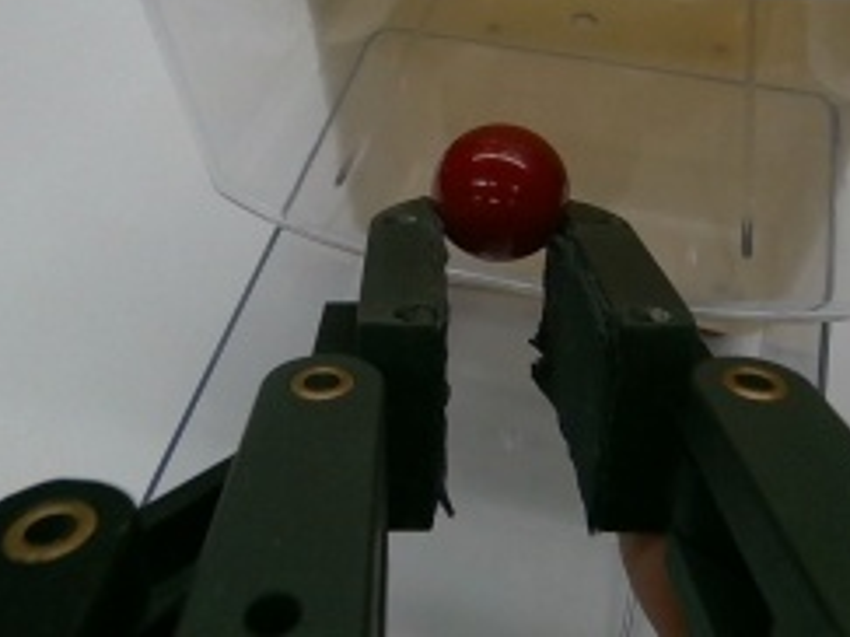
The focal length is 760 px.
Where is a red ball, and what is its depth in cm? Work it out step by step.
Position in the image: (498, 190)
Opposite edges: (435, 192), (564, 192)
Apparent size = 564 − 435 = 129 px
True size ≈ 1.8 cm
Distance from the camera = focal length × true size ÷ apparent size = 760 × 1.8 ÷ 129 = 10.6 cm
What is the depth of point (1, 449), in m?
0.233
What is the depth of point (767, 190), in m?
0.134
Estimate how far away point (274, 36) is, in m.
0.138
